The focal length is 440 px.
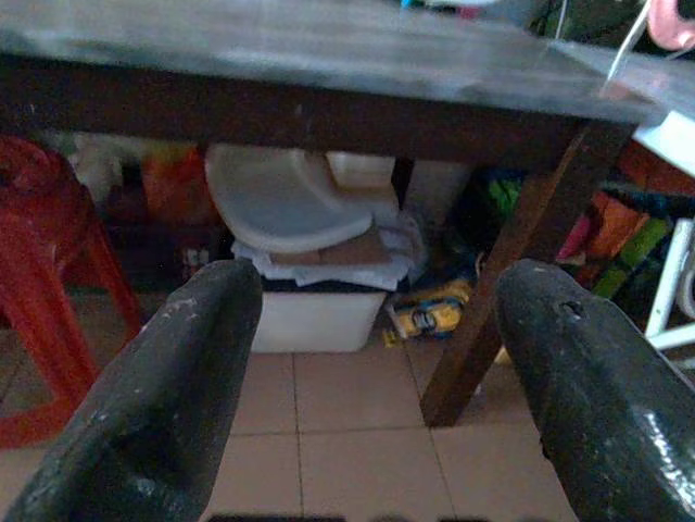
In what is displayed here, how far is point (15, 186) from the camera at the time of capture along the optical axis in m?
0.574

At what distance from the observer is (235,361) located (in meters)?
0.082

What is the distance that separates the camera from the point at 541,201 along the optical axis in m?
0.557

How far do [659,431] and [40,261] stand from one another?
0.672 metres

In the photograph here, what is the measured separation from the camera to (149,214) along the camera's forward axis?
3.093ft

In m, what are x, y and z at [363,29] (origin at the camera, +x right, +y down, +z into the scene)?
(0.012, -0.256, 0.497)

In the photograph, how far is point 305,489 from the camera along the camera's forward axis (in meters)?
0.795

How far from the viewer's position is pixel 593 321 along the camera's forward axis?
72mm

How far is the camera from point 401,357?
1027 mm

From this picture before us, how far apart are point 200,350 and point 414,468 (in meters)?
0.886

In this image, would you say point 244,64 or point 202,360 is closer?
point 202,360

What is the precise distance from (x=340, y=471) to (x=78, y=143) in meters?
0.806

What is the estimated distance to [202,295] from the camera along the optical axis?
77 millimetres

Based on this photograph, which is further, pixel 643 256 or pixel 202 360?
pixel 643 256

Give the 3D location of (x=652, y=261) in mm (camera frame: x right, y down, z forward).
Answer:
(689, 6, 1019)

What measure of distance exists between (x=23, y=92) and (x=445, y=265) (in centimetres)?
82.0

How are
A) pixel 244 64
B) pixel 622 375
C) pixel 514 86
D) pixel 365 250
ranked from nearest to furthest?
pixel 622 375 → pixel 244 64 → pixel 514 86 → pixel 365 250

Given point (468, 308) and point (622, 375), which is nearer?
point (622, 375)

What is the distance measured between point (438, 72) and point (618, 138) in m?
0.237

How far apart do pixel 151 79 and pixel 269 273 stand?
0.488 m

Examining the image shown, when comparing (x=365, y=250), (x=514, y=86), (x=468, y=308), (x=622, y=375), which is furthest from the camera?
(x=365, y=250)

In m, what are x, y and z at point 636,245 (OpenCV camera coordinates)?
(0.650, -0.031, 1.013)

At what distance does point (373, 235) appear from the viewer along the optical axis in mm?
941
